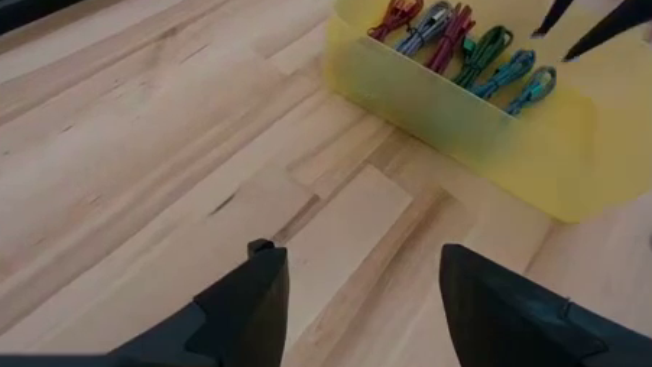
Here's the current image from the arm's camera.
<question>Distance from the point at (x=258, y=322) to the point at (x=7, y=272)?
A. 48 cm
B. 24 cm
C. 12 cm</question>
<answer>B</answer>
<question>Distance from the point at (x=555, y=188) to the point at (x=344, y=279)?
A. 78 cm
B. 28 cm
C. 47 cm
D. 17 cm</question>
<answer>D</answer>
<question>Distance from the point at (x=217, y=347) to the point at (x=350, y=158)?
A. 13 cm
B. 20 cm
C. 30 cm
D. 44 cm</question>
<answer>C</answer>
